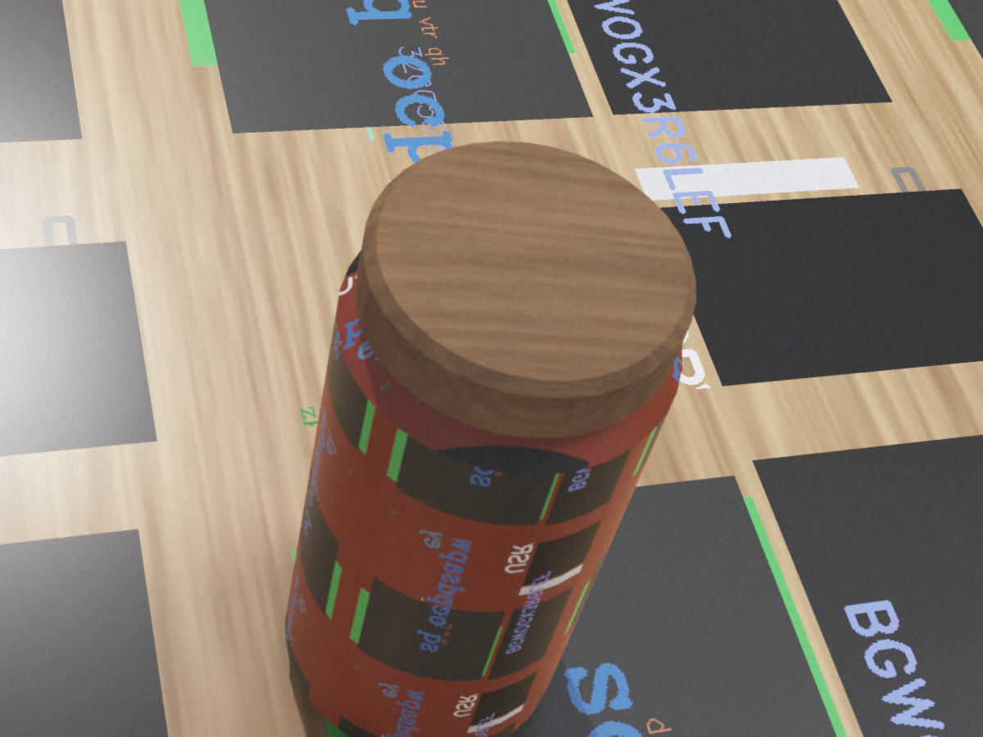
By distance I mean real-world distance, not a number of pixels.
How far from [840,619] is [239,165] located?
0.20m

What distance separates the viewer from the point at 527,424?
0.27 metres

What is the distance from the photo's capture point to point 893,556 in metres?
0.43

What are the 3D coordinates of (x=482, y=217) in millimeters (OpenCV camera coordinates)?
(-2, -26, 284)

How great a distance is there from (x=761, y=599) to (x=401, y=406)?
0.16 meters

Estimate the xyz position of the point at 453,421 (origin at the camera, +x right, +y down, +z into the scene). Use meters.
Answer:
(-0.006, 0.009, 0.277)

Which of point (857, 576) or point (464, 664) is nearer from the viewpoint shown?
point (464, 664)

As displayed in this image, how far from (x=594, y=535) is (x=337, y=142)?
0.21 m

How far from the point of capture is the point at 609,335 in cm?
27.3

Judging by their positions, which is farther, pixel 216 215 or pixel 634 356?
pixel 216 215

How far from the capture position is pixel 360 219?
0.47 metres

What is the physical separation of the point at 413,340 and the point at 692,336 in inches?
8.07

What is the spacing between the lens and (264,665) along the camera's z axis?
0.38 m

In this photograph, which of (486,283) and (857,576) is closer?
(486,283)

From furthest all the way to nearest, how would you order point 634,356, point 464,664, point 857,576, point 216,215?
1. point 216,215
2. point 857,576
3. point 464,664
4. point 634,356

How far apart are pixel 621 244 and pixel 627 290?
0.01m

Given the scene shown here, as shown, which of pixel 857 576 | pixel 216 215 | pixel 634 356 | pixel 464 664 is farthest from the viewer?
pixel 216 215

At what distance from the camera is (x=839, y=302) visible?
47.9 cm

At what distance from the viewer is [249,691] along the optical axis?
0.37m

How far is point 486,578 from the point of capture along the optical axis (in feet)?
1.00

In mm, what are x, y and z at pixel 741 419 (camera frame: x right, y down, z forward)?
(67, 14, 445)

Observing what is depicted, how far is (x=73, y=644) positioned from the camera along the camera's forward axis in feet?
1.22

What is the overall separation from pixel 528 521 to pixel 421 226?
0.178 ft
